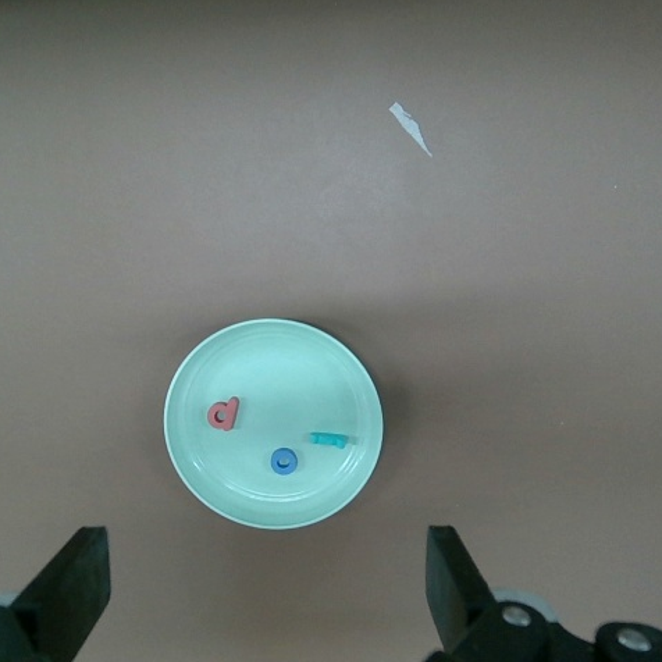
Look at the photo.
* **the green plate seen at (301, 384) left-right offset relative to the gripper:** right by 0.008 meters
* **gripper advance needed to reach the green plate:** 0.333 meters
